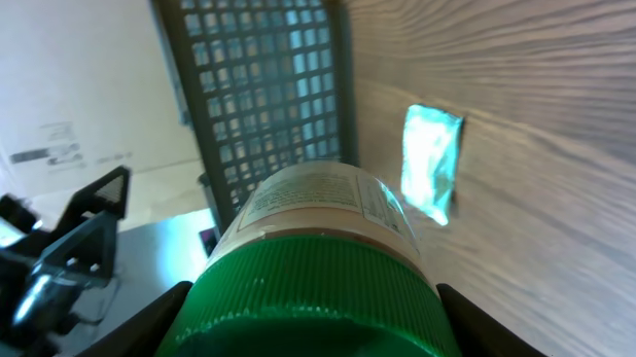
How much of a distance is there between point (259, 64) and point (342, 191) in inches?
16.60

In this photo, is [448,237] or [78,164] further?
[78,164]

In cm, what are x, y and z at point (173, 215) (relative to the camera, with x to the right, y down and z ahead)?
(-39.7, 10.1, 91.5)

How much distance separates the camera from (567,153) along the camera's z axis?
0.260 metres

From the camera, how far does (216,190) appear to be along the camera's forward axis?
1.690 feet

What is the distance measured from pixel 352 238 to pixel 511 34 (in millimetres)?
288

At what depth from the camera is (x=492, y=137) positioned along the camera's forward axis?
0.325 m

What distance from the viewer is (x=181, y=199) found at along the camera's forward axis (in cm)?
90.8

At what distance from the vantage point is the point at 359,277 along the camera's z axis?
66 mm

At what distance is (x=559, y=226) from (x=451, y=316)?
270mm

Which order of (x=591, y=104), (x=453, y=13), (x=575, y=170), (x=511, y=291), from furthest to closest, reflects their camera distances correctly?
(x=511, y=291) > (x=453, y=13) > (x=575, y=170) > (x=591, y=104)

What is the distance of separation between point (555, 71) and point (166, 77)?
0.786 m

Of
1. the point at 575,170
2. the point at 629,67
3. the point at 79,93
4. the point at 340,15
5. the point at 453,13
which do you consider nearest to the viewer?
the point at 629,67

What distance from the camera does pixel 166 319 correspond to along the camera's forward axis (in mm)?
72

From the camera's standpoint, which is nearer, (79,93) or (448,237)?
(448,237)

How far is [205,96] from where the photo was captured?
0.452 m

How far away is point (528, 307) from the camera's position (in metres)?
0.338

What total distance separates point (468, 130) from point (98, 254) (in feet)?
1.387

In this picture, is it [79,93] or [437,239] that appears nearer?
[437,239]

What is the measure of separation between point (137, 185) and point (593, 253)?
2.965 ft

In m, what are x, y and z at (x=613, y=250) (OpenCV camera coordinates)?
(0.221, 0.054, 0.247)

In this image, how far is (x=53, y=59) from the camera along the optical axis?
70.5 cm

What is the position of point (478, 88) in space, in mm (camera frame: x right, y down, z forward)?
(157, -88, 325)
